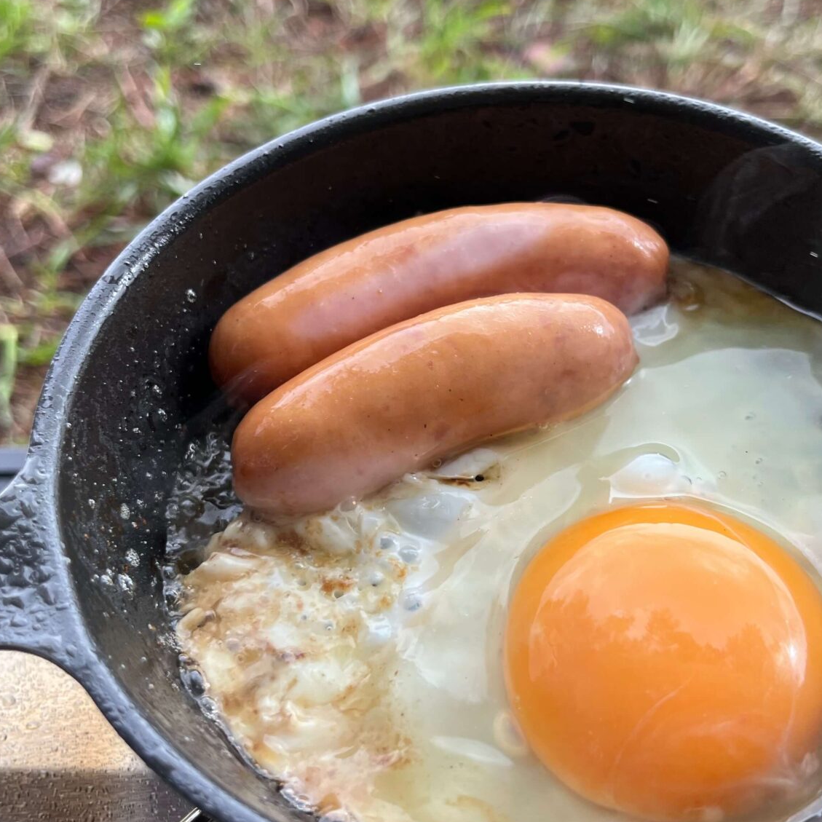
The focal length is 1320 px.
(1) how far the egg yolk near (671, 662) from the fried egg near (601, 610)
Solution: 1.1 centimetres
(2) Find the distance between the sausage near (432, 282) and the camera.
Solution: 17.6 centimetres
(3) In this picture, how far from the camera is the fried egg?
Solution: 16.1 centimetres
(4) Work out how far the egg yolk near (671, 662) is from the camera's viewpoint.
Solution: 15.7 centimetres
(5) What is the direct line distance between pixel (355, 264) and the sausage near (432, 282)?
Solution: 1.1 centimetres
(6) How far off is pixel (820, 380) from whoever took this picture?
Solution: 18.4 centimetres
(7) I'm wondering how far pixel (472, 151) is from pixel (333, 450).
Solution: 4.8 centimetres
